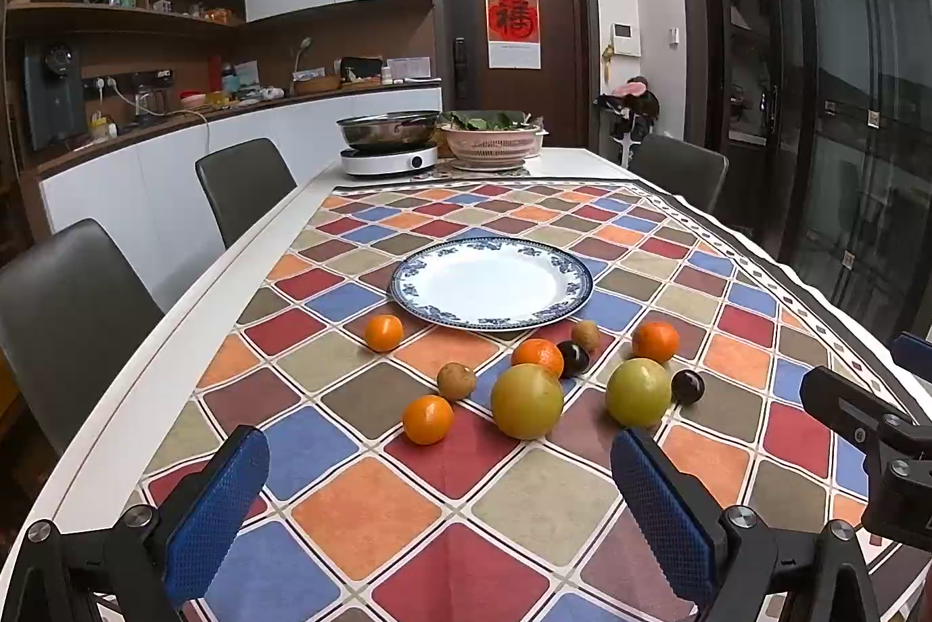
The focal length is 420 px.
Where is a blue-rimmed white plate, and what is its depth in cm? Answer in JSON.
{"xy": [487, 283], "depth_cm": 46.0}
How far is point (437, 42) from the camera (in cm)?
199.7
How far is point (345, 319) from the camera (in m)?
0.414
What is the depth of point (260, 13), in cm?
160.9
